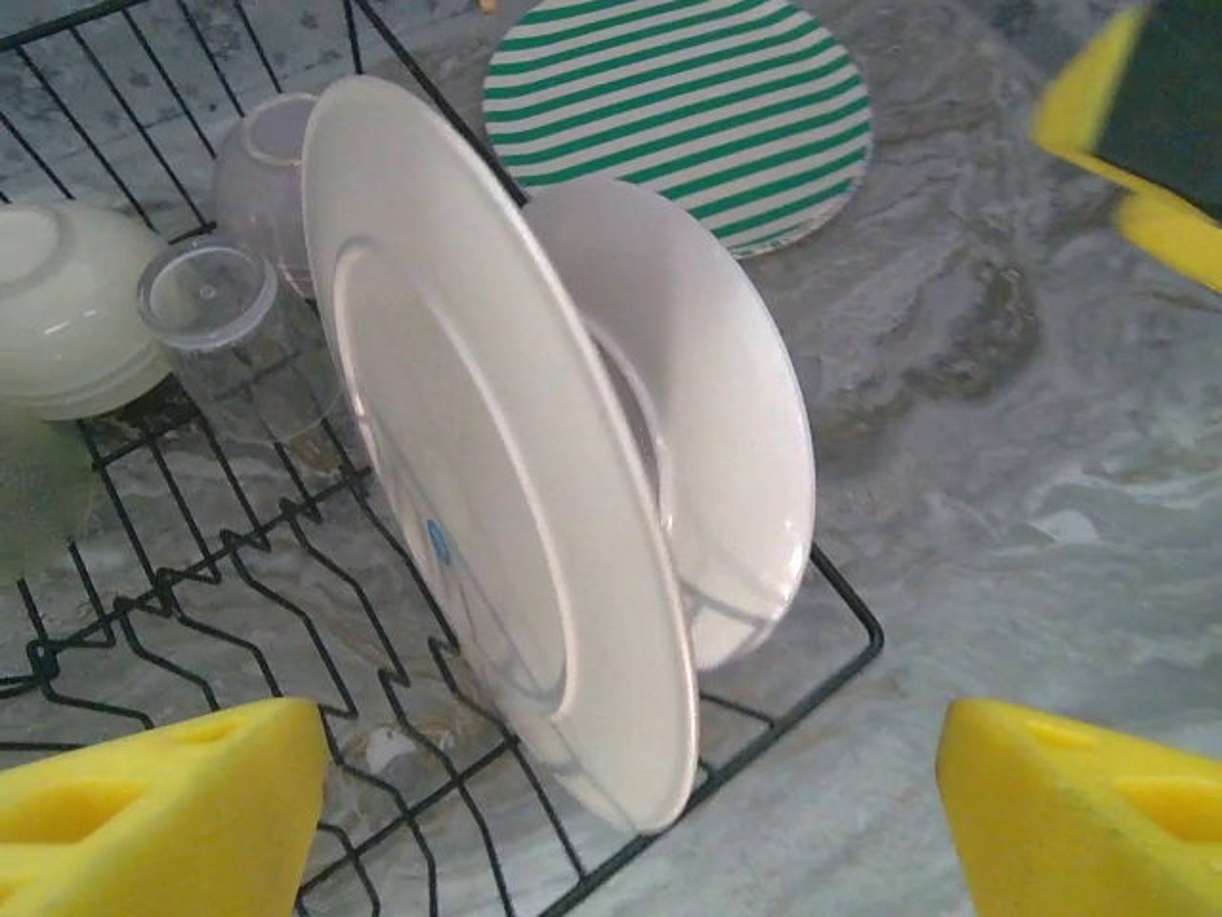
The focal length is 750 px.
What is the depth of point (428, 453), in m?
0.256
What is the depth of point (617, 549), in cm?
16.1
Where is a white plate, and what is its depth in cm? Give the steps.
Position in the image: (493, 428)
Edge pixels: (342, 81), (665, 823)
Apparent size = √((665 − 342)² + (823 − 81)²) = 809 px
Actual size ≈ 21.7 cm
Distance = focal length × actual size ÷ apparent size = 750 × 21.7 ÷ 809 = 20.1 cm
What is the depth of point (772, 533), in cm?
24.0
